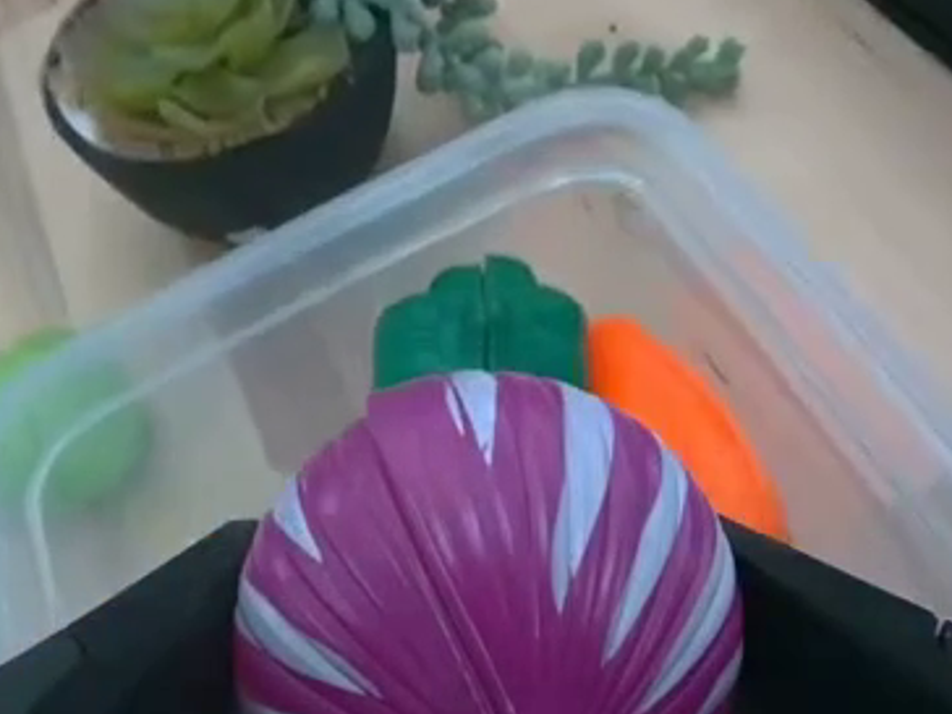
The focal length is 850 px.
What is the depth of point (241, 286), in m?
0.182
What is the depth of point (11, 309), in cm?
28.4
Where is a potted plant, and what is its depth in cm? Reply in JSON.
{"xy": [218, 79], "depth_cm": 20.6}
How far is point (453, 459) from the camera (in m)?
0.077
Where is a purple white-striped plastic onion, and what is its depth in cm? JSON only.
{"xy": [490, 636], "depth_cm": 7.1}
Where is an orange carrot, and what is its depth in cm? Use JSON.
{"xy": [642, 375], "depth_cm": 18.5}
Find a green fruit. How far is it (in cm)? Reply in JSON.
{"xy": [14, 472], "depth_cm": 17.6}
